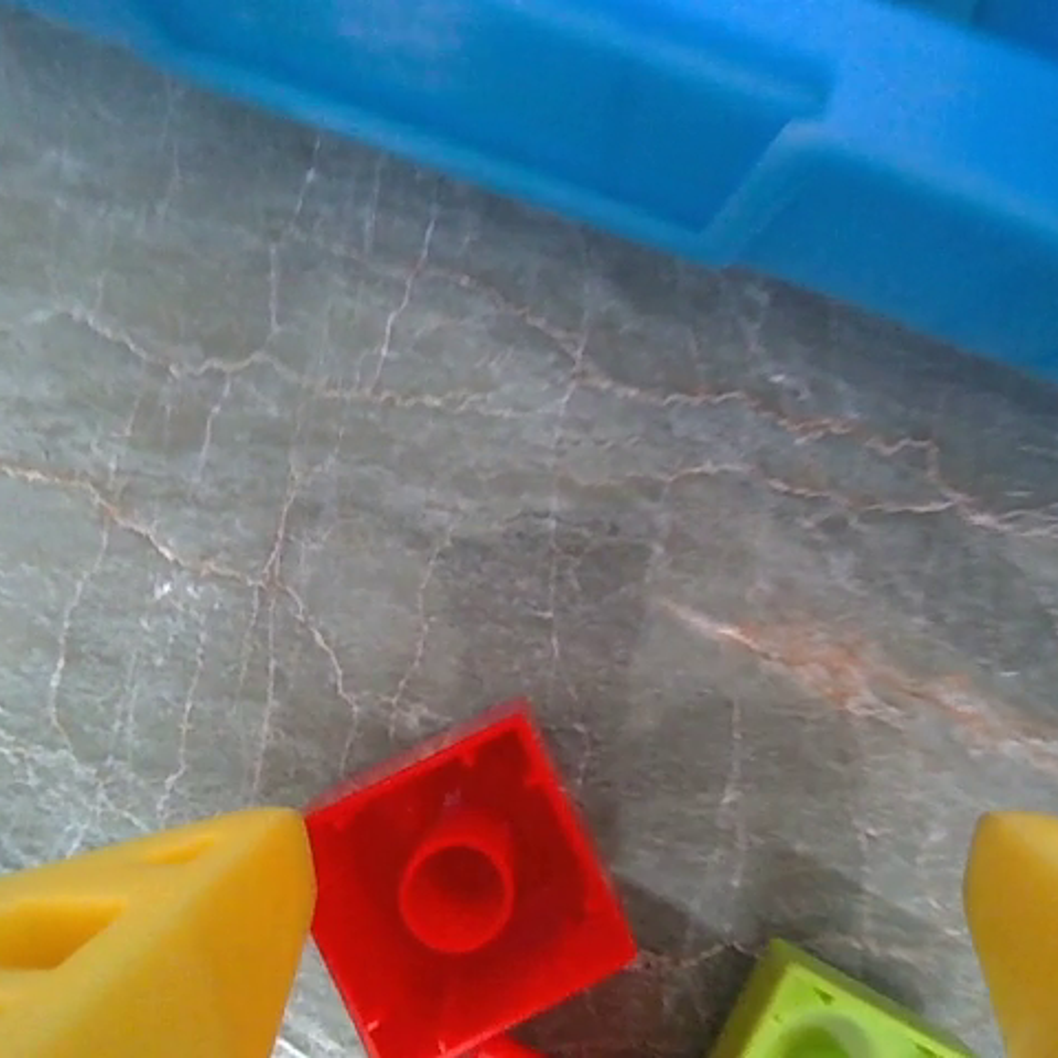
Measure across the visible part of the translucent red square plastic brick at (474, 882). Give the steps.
True size ≈ 3.3 cm
Edges: (325, 957), (583, 828)
Apparent size = √((583 − 325)² + (957 − 828)²) = 288 px
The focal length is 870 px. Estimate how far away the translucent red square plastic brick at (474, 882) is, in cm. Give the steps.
Depth = focal length × true size ÷ apparent size = 870 × 3.3 ÷ 288 = 10.0 cm
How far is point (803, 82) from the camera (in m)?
0.07
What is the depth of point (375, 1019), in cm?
9.7
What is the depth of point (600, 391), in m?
0.13
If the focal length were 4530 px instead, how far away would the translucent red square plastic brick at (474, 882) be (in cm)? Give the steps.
Depth = focal length × true size ÷ apparent size = 4530 × 3.3 ÷ 288 = 51.9 cm
